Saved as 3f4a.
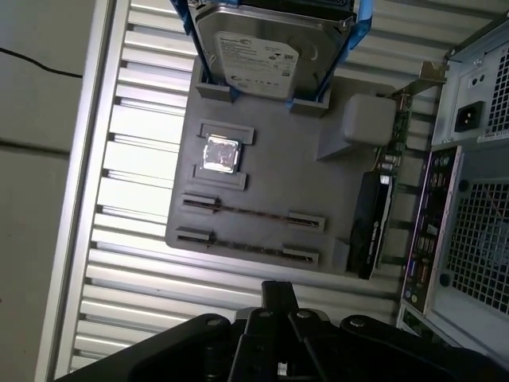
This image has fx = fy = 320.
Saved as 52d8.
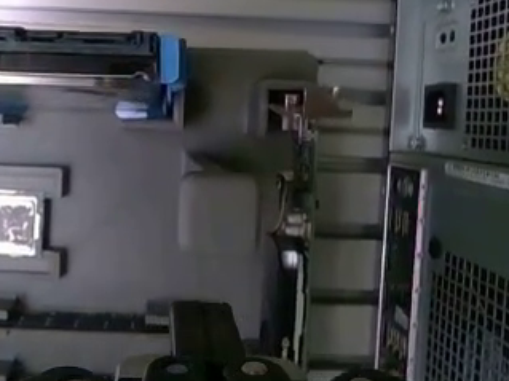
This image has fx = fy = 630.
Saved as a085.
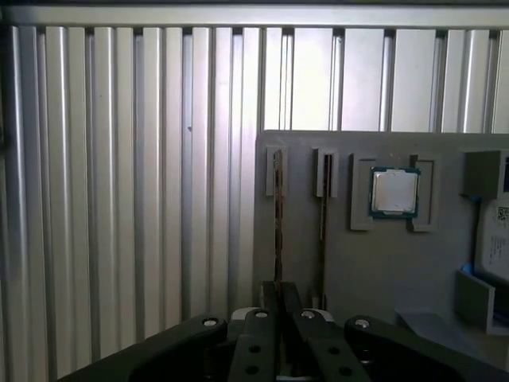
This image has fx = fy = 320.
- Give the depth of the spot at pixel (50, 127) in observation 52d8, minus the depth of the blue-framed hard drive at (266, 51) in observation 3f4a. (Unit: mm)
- 120 mm
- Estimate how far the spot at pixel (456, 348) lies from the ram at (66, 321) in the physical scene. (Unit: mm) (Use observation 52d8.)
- 196 mm
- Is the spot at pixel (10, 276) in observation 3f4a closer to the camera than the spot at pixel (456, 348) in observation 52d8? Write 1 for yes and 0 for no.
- 0
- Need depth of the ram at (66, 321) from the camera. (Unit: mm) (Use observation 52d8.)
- 345 mm
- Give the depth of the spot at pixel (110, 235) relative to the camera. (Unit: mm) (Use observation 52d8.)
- 356 mm
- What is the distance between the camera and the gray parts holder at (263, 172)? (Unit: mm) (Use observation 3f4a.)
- 327 mm
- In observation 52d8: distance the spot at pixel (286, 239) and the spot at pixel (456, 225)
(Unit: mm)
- 76 mm
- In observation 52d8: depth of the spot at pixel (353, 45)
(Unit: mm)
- 374 mm
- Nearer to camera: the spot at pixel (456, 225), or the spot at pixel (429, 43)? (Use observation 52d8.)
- the spot at pixel (456, 225)
